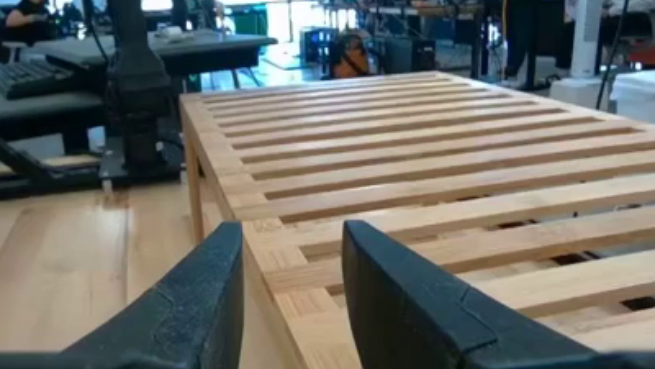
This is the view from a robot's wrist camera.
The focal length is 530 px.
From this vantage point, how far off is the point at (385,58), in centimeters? 502.4 centimeters.
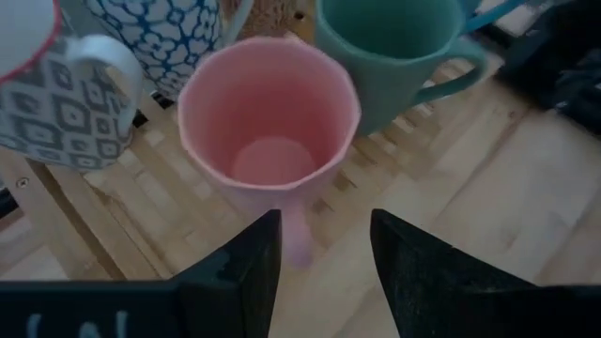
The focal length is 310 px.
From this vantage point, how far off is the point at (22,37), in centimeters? 14.6 centimeters.
